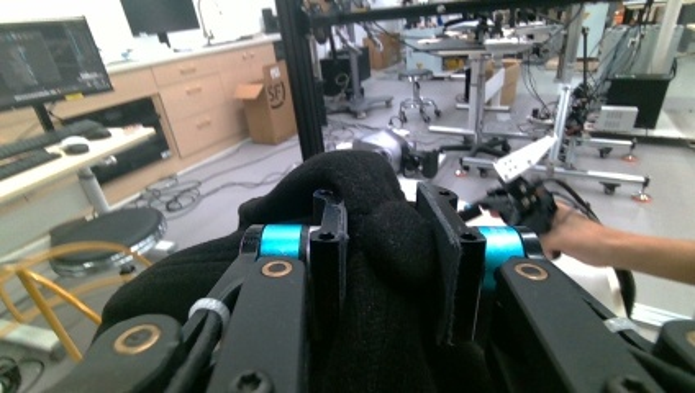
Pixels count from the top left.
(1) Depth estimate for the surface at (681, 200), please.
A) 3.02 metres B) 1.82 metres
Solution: B
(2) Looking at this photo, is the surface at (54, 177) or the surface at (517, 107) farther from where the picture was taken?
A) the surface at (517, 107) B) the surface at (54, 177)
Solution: A
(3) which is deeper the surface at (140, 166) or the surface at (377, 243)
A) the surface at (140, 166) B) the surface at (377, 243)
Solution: A
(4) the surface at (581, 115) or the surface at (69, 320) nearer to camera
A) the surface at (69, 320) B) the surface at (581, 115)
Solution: A
